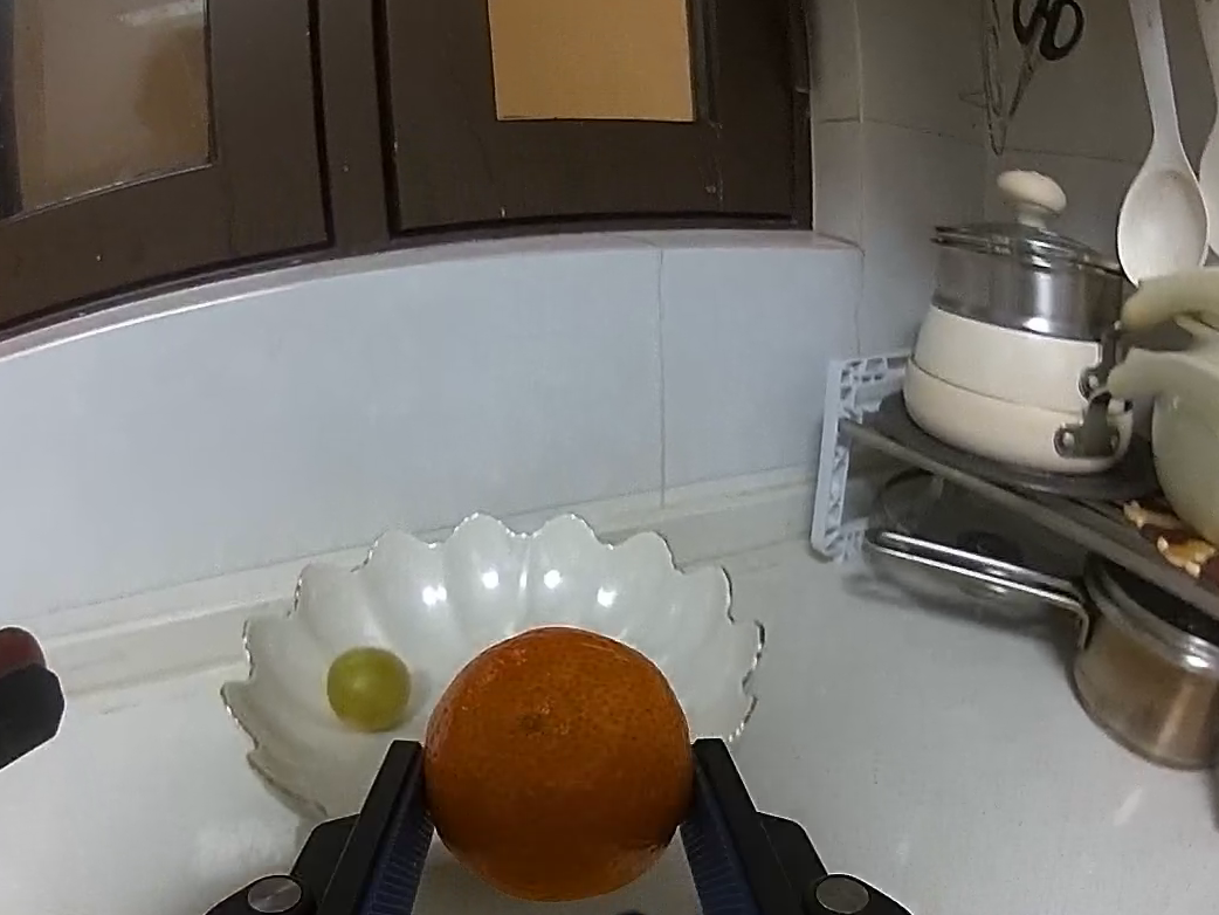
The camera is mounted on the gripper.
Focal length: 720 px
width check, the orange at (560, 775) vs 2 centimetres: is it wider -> Yes.
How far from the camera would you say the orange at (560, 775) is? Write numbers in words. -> Ten centimetres.
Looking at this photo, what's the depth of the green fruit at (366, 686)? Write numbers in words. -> Thirty-eight centimetres.
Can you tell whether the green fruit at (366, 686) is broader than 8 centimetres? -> No.
